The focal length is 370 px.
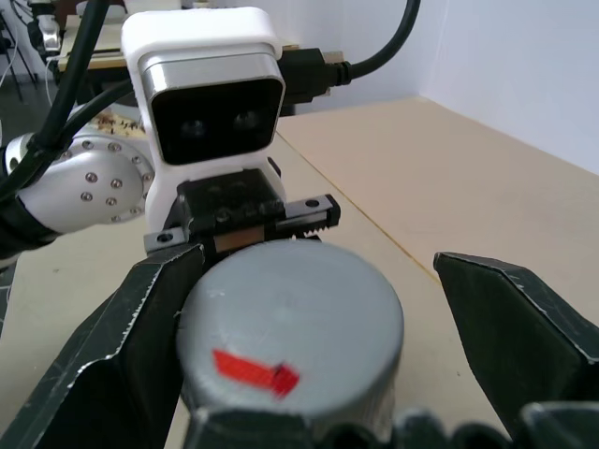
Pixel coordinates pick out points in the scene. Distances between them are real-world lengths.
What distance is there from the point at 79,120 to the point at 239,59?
0.065 meters

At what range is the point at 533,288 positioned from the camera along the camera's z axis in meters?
0.068

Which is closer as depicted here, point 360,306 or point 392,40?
point 360,306

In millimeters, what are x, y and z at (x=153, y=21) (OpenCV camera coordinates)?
(-40, -57, 103)

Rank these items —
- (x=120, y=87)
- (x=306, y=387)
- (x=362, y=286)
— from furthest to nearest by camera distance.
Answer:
(x=120, y=87) > (x=362, y=286) > (x=306, y=387)

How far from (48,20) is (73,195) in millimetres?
1243

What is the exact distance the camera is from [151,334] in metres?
0.065

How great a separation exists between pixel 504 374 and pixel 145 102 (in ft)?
0.369

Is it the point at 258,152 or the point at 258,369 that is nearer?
the point at 258,369

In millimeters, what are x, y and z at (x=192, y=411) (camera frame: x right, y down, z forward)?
(-19, 34, 68)

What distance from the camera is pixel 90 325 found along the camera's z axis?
0.204ft

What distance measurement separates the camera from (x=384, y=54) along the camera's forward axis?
0.140m

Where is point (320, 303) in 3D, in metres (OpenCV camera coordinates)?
(0.005, 0.018, 0.083)

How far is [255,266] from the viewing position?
3.45 inches

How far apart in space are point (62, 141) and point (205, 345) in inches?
4.05

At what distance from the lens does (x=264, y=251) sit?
9.8 cm

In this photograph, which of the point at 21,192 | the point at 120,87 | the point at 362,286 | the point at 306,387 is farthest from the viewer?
the point at 21,192

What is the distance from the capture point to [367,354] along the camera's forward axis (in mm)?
74

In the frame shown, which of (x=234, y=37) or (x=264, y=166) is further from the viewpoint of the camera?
(x=264, y=166)

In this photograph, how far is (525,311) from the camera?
0.217 feet

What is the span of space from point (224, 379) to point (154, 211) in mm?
93

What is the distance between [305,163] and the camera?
577 mm

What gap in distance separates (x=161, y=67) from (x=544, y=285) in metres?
0.106
